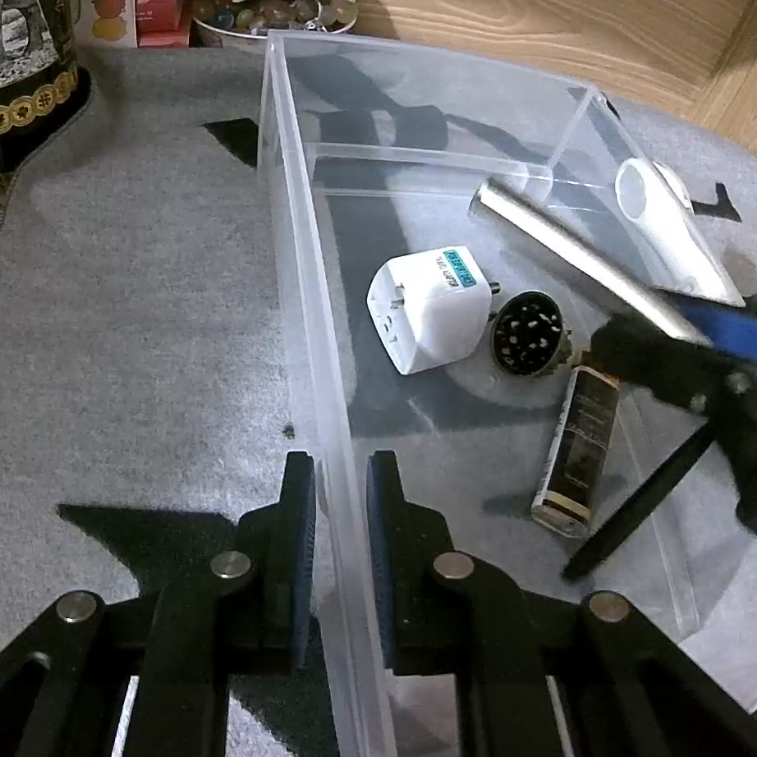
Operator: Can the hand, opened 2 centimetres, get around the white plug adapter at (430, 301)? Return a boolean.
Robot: False
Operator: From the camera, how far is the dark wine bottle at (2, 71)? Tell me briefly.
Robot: Roughly 15.1 centimetres.
